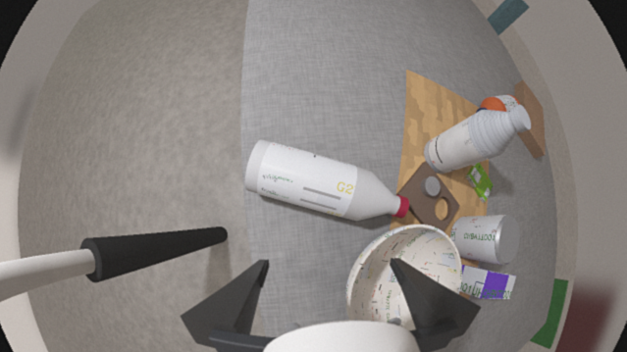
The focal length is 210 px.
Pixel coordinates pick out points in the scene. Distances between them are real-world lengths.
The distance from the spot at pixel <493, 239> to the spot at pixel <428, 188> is 0.126 meters.
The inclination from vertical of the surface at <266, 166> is 83°.
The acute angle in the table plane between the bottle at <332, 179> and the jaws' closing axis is 15°.
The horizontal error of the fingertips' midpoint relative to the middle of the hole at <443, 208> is 0.220 meters.
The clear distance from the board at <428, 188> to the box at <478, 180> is 0.060 meters.
